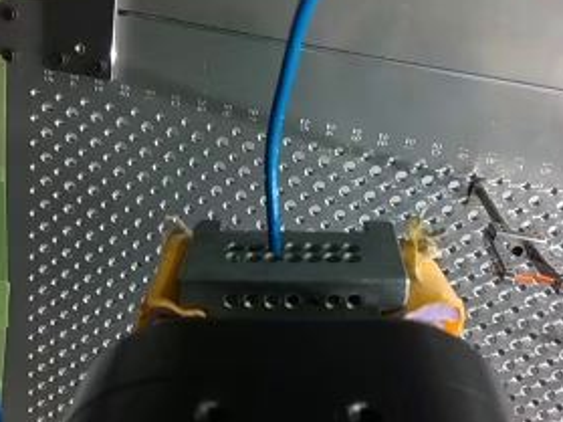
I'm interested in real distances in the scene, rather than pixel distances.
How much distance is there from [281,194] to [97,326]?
22.0cm

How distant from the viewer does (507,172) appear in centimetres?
46.7

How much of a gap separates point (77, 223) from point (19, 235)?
61 mm

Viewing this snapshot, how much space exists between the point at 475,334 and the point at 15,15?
458mm

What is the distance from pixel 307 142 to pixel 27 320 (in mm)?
321

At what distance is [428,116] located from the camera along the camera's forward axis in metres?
0.465

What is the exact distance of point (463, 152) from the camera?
1.537 ft

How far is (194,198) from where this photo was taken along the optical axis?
1.689ft

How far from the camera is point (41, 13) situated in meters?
0.489

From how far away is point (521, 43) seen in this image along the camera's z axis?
1.440 ft

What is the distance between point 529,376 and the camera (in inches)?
20.30

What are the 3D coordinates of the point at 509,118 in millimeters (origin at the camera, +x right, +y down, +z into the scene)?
(171, -70, 455)

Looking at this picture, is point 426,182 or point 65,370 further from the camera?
point 65,370

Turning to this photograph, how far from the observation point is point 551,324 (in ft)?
1.634

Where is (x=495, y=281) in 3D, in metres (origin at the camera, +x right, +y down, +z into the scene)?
(0.176, 0.058, 0.496)

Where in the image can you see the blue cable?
(277, 124)

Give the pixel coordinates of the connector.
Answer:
[275, 239]

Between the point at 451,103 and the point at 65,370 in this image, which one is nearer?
the point at 451,103
